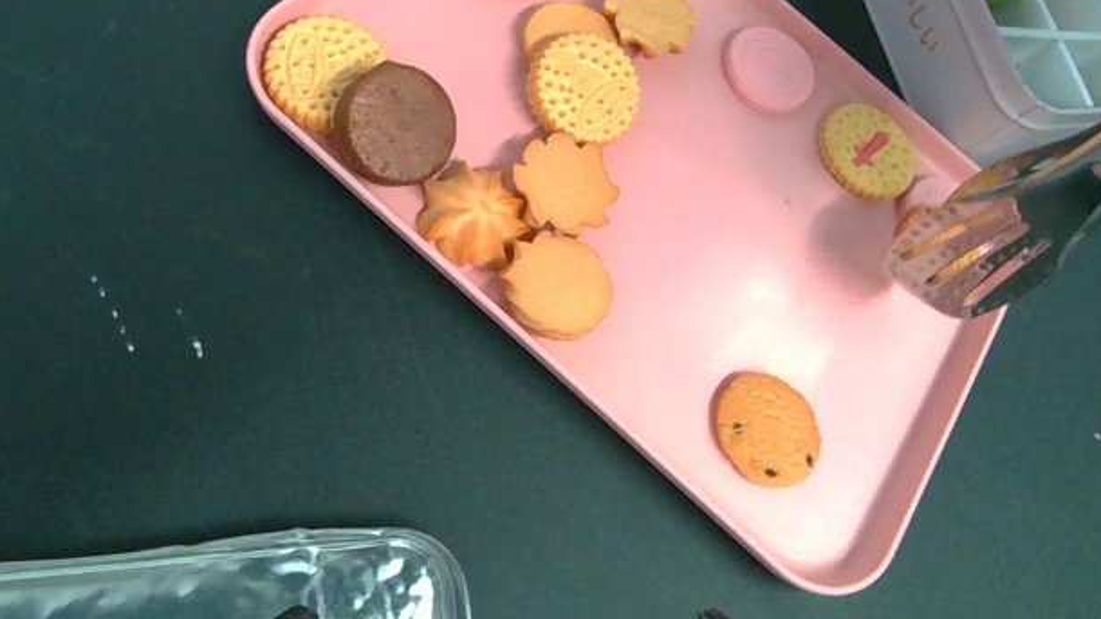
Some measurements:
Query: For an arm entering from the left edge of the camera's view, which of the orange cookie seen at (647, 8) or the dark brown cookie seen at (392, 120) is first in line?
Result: The dark brown cookie
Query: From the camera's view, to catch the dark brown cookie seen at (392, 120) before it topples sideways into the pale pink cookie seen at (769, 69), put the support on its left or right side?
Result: Right
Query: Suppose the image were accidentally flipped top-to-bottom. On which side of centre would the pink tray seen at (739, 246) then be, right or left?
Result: Right
